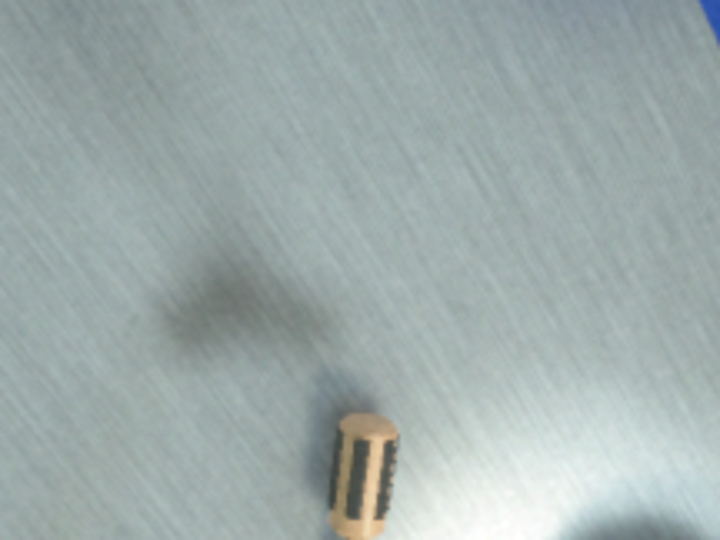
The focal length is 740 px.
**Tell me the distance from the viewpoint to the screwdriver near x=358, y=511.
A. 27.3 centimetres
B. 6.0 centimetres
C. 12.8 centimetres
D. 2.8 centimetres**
A

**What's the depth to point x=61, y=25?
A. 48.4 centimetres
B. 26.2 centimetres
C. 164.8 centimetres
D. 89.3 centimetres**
B

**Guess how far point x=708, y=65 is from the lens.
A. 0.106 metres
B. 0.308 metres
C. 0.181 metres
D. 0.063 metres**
B

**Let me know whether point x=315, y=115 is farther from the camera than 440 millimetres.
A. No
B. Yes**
A

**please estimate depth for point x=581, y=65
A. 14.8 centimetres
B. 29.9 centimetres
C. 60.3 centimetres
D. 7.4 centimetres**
B

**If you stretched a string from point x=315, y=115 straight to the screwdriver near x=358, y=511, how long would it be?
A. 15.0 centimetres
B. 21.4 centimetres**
A

